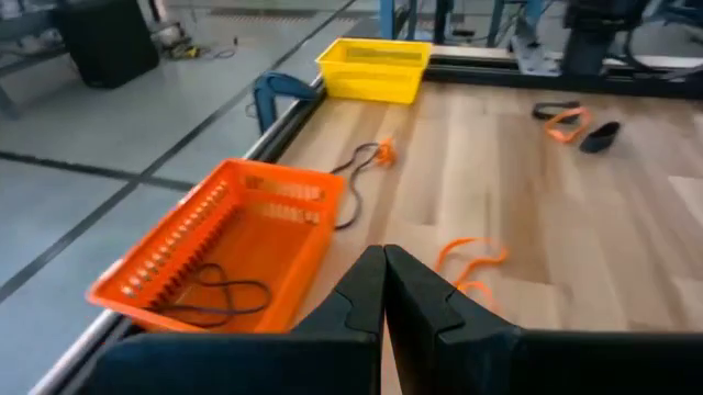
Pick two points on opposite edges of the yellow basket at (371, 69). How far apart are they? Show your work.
Physical span ≈ 14.7 cm
Edges: (317, 63), (422, 74)
Apparent span = sqrt((422 - 317)^2 + (74 - 63)^2) = 106 px
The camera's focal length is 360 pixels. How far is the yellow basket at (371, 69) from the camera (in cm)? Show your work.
Depth = focal length * physical span / apparent span = 360 * 14.7 / 106 = 49.9 cm
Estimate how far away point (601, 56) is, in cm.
49.1
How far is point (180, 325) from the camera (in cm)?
18.6
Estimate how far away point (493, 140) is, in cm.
42.5
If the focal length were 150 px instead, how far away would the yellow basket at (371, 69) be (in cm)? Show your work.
Depth = focal length * physical span / apparent span = 150 * 14.7 / 106 = 20.8 cm
